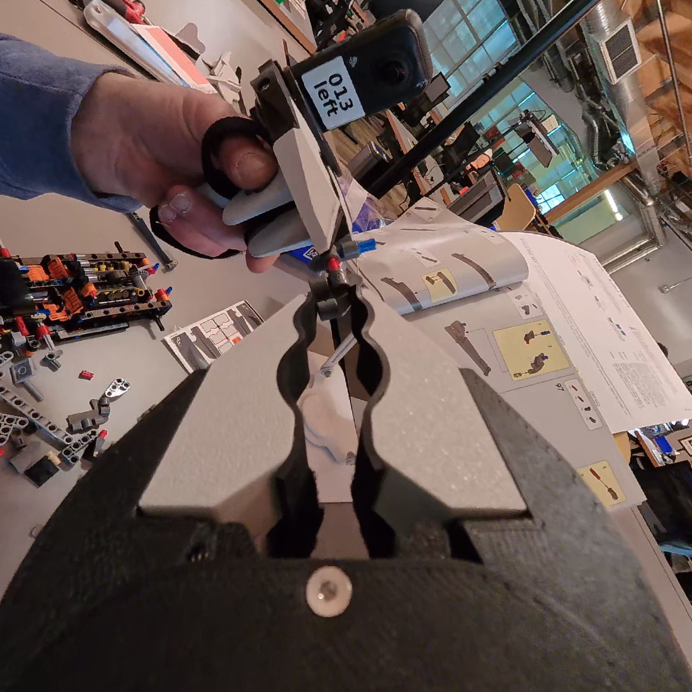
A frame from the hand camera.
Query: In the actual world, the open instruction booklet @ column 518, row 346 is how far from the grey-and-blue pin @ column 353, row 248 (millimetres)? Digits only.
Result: 342
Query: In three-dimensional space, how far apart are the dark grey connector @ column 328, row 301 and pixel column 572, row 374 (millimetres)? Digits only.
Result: 388
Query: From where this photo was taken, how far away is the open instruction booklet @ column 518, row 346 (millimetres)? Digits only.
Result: 438
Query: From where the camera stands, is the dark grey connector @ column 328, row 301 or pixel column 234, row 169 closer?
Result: dark grey connector @ column 328, row 301
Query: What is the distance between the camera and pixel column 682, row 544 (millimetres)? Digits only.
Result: 3017
